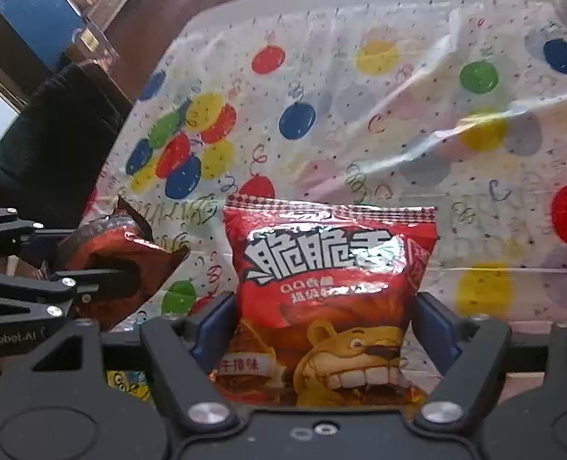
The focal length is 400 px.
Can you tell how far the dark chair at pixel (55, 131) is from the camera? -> 0.586 m
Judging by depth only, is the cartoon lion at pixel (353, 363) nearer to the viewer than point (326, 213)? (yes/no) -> Yes
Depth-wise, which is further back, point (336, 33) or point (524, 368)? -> Point (336, 33)
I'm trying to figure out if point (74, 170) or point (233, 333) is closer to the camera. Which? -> Point (233, 333)
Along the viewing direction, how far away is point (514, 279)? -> 0.238 m
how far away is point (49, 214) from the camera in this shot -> 0.585 m
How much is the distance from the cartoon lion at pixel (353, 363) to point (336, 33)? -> 0.397 m
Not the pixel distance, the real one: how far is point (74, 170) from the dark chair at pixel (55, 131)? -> 0.076 m
